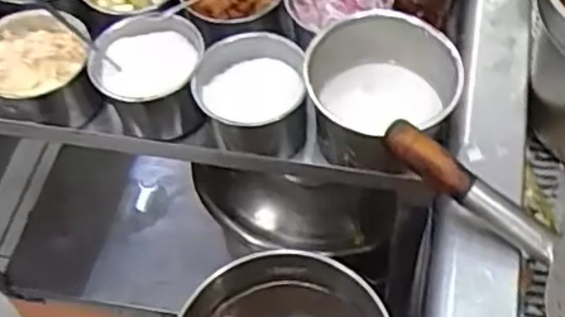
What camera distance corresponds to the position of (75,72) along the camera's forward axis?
0.816 m

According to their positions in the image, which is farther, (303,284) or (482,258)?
(303,284)

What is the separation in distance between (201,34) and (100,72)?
4.56 inches

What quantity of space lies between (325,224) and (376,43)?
309mm

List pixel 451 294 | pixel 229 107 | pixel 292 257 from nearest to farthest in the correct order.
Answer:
pixel 451 294, pixel 229 107, pixel 292 257

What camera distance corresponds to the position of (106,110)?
86.1 centimetres

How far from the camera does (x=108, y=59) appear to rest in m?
0.792

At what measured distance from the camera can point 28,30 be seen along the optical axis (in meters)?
0.877

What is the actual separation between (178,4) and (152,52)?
6.6 cm

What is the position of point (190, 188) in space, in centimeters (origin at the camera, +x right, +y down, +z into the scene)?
(-18.2, 6.1, 146.7)

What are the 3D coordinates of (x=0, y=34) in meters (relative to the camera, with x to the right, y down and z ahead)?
(-0.316, -0.139, 0.848)

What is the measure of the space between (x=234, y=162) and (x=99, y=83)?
6.50 inches

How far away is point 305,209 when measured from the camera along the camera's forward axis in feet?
3.325

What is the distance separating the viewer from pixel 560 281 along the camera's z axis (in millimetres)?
630

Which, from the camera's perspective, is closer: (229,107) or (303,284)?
(229,107)

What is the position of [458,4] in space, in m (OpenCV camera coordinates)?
(0.206, -0.180, 0.847)

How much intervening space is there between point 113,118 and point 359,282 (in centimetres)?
35.8

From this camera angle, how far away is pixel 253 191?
1.027 metres

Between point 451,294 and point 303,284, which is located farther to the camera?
point 303,284

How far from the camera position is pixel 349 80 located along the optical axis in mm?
815

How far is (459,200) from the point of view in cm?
65.6

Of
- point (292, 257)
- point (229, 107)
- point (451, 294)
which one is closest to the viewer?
point (451, 294)

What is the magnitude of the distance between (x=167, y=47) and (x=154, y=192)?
0.700 m
